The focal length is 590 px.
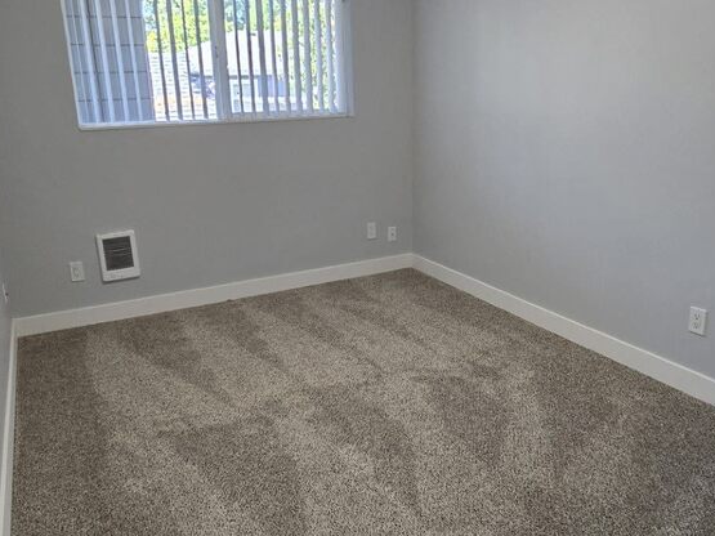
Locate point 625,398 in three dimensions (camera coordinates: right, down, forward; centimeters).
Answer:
(109, 53, 243)

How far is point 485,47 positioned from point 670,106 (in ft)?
3.95

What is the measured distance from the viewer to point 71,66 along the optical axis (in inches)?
120

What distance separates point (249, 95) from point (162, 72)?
504 millimetres

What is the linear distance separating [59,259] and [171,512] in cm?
196

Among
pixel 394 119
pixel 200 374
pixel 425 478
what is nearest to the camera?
pixel 425 478

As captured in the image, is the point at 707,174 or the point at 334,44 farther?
the point at 334,44

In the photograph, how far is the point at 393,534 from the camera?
67.2 inches

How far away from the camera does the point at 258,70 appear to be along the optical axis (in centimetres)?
348

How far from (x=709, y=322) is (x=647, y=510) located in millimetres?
923

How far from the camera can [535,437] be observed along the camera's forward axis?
2.17 m

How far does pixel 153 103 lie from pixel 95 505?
7.27ft

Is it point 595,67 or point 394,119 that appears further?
point 394,119

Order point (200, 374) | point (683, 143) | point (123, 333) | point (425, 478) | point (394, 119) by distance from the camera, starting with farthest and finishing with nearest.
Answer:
point (394, 119)
point (123, 333)
point (200, 374)
point (683, 143)
point (425, 478)

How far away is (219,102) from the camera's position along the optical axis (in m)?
3.42

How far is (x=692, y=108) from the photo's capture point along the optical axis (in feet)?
7.42

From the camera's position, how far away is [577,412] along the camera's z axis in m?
2.32

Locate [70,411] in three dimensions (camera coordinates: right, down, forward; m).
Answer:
(-1.18, 0.59, 2.42)

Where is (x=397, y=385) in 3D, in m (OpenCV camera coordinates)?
(0.17, 0.51, 2.58)

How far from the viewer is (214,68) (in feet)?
11.0

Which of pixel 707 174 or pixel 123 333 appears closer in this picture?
pixel 707 174

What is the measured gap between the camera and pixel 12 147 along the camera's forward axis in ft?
9.91

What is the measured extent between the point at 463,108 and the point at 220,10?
1487 millimetres
